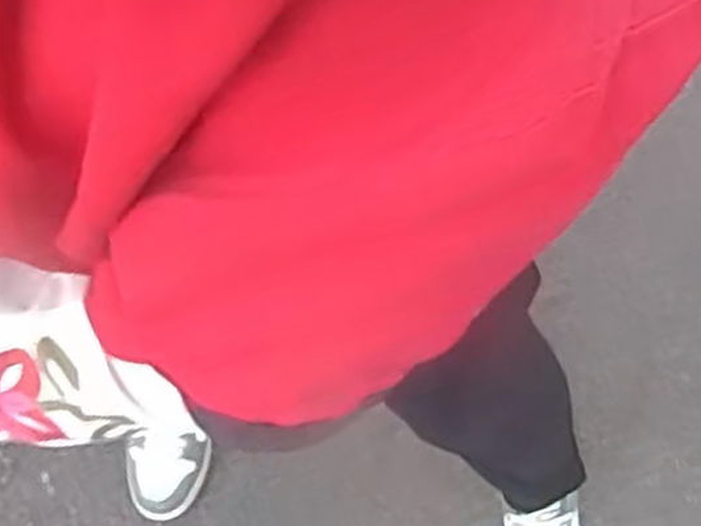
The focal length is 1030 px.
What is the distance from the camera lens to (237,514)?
45.45 inches

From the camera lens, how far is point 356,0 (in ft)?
0.49

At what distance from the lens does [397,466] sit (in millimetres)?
1183

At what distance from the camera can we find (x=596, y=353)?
4.049ft

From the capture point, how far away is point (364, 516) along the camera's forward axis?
1162mm

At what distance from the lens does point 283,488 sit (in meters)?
1.17

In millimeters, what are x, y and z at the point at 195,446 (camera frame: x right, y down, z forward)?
(-172, 208, 1164)

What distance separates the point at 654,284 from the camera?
1.26 metres

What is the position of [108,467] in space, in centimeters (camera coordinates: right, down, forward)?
(-27.1, 23.3, 117.5)

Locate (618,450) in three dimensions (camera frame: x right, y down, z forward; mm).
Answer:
(318, 222, 1182)

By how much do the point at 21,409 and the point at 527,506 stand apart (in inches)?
29.85

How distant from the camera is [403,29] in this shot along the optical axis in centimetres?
15.1

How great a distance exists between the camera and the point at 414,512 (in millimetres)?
1163
